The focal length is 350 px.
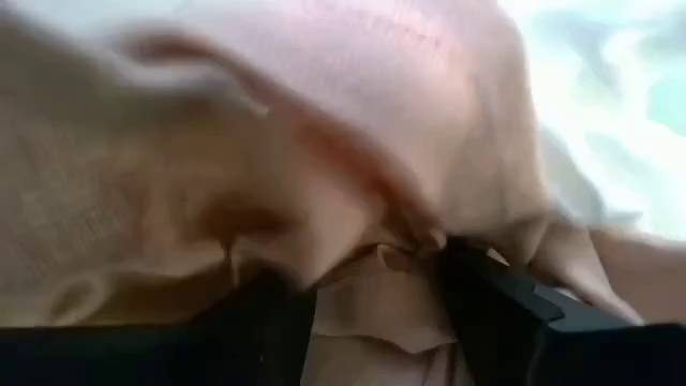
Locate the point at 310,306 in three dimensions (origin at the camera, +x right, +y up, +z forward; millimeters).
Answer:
(-10, -29, 91)

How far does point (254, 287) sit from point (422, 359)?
0.055 meters

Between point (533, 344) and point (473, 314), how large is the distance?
0.074 ft

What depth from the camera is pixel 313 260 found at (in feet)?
0.285

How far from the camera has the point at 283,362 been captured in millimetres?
70

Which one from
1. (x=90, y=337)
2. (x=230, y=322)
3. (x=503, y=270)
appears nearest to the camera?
(x=90, y=337)

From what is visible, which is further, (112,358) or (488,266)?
(488,266)

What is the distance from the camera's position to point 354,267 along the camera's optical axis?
9.8 centimetres

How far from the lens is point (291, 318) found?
74 mm

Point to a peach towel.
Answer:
[323,140]

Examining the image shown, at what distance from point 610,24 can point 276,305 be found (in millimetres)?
145

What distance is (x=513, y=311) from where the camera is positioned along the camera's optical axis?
0.067 meters

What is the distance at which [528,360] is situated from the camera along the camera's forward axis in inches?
2.46

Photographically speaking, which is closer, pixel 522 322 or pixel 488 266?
pixel 522 322

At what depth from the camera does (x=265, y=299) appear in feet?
0.223

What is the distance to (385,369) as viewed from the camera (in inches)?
3.84

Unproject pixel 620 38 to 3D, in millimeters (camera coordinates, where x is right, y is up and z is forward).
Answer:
(96, 56, 123)
